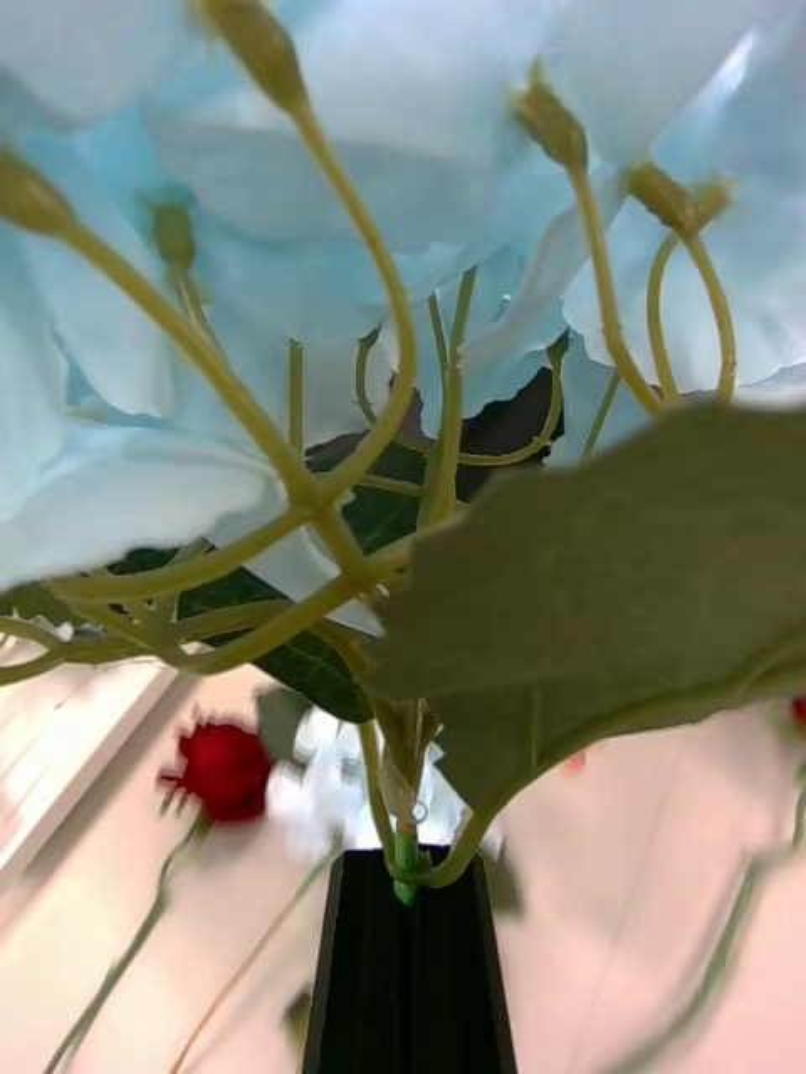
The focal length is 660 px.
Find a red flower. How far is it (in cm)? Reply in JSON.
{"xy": [227, 769], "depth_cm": 49.8}
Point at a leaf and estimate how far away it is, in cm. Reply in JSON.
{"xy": [277, 717], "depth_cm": 46.3}
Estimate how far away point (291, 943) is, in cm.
44.8
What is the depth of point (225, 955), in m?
0.458
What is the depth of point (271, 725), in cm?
45.9
